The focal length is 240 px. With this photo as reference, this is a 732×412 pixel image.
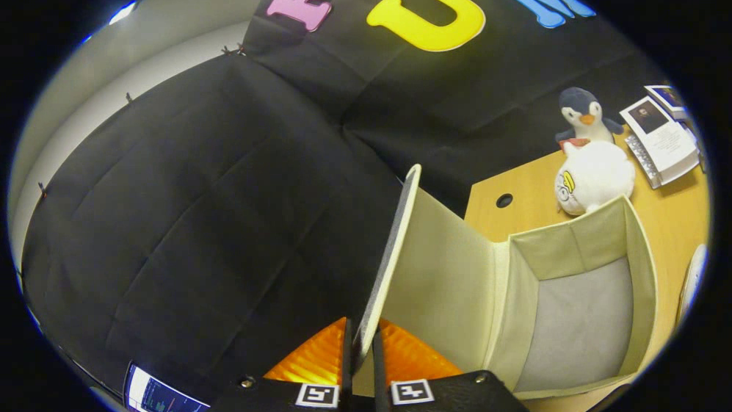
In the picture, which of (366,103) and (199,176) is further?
(366,103)

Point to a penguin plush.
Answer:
(586, 116)

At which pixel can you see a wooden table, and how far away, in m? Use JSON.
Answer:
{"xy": [528, 181], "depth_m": 0.608}

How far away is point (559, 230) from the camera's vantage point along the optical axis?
0.253 meters

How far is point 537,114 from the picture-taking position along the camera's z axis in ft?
1.824

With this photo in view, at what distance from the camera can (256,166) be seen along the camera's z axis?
71.0 cm

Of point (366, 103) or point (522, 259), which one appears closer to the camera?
point (522, 259)

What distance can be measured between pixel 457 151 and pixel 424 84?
1.002 feet

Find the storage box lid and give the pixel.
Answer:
[396,245]

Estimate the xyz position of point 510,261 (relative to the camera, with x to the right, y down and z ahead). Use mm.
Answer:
(203, 85, 285)

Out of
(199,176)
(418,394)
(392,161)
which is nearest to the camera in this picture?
(418,394)

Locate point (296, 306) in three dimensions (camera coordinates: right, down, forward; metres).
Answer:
(-0.206, 0.342, 0.641)

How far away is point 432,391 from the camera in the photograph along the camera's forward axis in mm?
56

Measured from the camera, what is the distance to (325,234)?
78.4cm

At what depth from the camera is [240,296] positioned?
554 mm

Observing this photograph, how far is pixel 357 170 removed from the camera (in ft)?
3.008

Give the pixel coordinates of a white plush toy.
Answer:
(594,177)

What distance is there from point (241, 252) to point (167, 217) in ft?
0.830

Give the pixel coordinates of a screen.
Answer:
(165, 402)

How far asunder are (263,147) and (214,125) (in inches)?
8.21

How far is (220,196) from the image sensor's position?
24.32 inches

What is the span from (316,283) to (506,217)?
2.035ft
